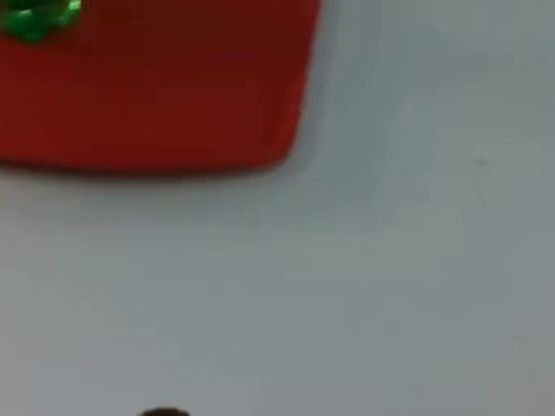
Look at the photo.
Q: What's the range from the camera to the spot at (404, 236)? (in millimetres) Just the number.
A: 497
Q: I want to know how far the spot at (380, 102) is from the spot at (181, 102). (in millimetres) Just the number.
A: 115
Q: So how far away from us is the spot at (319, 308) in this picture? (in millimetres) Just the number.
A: 467
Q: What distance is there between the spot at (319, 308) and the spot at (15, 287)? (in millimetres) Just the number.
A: 150
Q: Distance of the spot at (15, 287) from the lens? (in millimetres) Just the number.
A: 474
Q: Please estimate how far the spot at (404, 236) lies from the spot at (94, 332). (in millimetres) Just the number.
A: 162
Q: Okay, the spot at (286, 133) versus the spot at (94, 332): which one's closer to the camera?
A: spot at (94, 332)
